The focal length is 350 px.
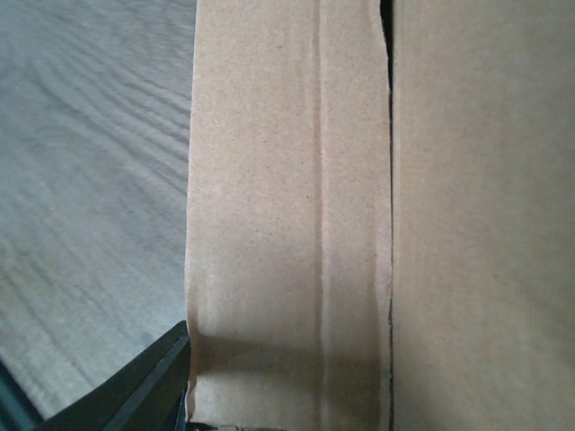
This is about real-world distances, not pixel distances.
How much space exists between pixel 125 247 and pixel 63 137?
0.118 metres

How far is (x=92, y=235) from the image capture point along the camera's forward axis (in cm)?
25.1

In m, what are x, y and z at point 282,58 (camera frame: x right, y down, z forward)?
(-0.001, -0.038, 0.086)

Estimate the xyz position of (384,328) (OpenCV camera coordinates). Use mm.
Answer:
(22, 25, 76)

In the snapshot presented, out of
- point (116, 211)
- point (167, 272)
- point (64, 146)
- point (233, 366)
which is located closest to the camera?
point (233, 366)

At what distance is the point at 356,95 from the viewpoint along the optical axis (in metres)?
0.082

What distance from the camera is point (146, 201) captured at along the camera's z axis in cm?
24.1

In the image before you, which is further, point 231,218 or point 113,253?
point 113,253

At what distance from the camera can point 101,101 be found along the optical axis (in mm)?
275

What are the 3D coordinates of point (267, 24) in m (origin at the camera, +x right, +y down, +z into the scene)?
(-0.005, -0.048, 0.087)

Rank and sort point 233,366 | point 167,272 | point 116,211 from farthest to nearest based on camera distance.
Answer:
point 116,211
point 167,272
point 233,366

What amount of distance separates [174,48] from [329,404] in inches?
10.46

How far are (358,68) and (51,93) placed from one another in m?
0.314

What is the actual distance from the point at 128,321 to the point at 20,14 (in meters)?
0.323

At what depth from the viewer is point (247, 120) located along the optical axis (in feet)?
0.281

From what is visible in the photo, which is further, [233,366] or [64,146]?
[64,146]

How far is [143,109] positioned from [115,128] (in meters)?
0.028

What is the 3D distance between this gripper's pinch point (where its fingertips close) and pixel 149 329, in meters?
0.158

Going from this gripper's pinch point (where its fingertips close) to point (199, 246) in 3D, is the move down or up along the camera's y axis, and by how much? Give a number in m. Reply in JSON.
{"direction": "up", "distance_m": 0.027}

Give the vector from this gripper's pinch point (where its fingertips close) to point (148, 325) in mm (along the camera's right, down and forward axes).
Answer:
(-89, 36, 126)

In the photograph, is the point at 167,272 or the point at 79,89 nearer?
the point at 167,272

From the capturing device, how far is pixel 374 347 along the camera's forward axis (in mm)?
75

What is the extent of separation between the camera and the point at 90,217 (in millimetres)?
255

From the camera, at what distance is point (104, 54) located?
285 mm

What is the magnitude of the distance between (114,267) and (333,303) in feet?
0.678

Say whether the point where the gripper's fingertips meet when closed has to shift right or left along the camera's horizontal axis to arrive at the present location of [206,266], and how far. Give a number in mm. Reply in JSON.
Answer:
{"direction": "left", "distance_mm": 20}

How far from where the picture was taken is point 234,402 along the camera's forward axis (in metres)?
0.079
